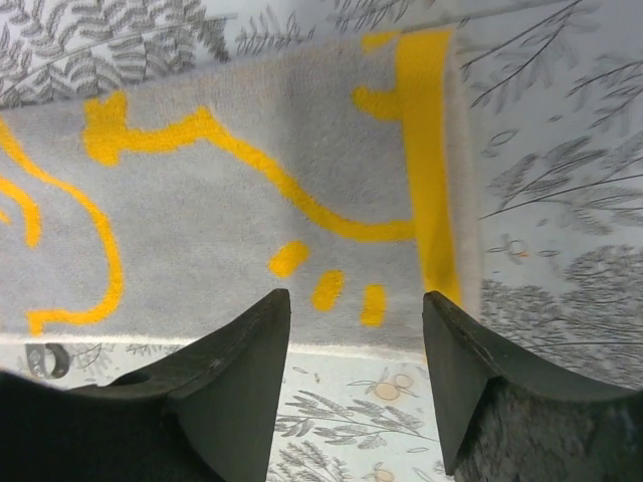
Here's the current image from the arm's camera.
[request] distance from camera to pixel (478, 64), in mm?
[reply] 130 mm.
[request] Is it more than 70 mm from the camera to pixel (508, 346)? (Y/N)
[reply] Y.
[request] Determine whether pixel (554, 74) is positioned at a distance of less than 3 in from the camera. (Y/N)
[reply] N.
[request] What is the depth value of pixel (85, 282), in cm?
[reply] 23.1 cm.
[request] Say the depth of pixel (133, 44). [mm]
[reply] 169 mm.
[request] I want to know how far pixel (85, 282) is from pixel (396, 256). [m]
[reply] 0.162 m.
